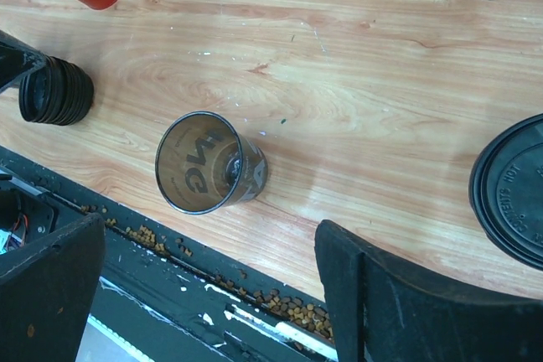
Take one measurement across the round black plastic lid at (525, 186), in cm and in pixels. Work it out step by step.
True span ≈ 7.9 cm
Endpoints: (525, 120), (525, 263)
Apparent span = 263 − 120 = 143 px
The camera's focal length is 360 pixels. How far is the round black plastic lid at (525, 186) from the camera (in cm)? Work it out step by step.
Distance from the camera = focal length × true span ÷ apparent span = 360 × 7.9 ÷ 143 = 19.9 cm
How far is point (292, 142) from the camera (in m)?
0.37
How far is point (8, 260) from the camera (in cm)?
9.5
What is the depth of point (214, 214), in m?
0.40
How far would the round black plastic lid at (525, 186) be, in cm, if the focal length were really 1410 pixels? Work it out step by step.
Distance from the camera = focal length × true span ÷ apparent span = 1410 × 7.9 ÷ 143 = 77.9 cm
